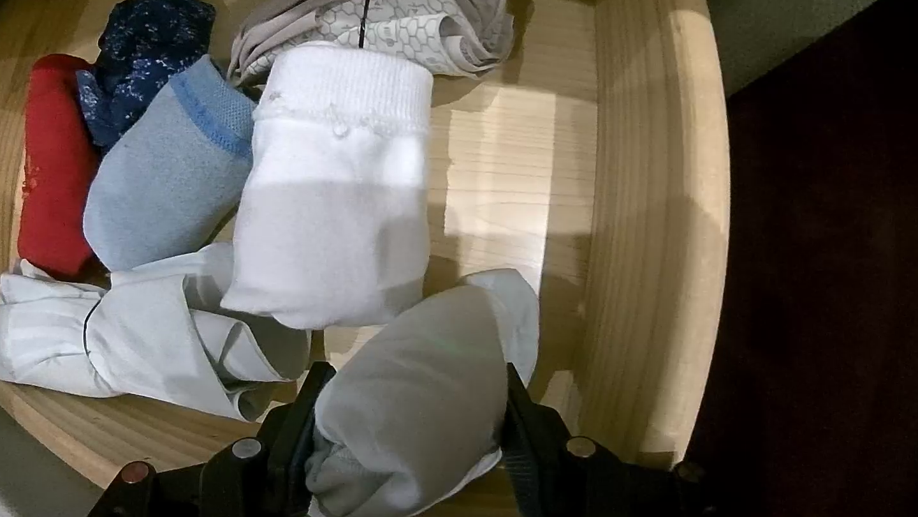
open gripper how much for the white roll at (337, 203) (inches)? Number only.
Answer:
2.2
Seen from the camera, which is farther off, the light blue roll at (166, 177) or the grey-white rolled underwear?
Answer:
light blue roll
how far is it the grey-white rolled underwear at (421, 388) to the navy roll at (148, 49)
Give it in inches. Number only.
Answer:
7.4
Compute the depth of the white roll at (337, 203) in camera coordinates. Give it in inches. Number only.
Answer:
4.3
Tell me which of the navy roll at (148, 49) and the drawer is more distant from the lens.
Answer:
navy roll
